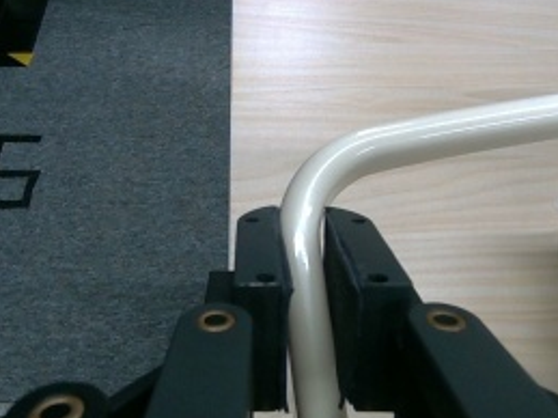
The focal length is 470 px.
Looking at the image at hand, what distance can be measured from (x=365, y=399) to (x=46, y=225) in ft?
3.263

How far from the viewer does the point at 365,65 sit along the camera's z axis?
341mm

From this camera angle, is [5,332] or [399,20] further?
[5,332]

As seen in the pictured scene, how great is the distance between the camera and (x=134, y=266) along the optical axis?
0.914m

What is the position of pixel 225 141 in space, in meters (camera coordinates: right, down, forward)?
(-0.126, -0.158, 1.092)

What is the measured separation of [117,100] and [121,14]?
0.329 m

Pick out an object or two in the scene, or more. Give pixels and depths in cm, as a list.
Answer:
- handle (302, 279): 9.2 cm

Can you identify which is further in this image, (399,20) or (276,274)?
(399,20)

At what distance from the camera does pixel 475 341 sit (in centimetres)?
6.6

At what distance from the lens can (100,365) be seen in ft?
2.661

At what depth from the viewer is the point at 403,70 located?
34.2 centimetres

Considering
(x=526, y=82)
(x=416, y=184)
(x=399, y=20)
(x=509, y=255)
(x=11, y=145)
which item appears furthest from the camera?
(x=11, y=145)

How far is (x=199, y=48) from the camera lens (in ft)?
4.090

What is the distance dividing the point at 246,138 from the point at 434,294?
0.144 metres

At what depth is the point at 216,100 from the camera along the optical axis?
1155 mm

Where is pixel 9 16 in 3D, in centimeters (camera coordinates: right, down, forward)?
(-73.6, -52.7, 124.7)

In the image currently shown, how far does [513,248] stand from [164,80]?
1055 mm

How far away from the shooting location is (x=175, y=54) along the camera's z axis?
48.29 inches
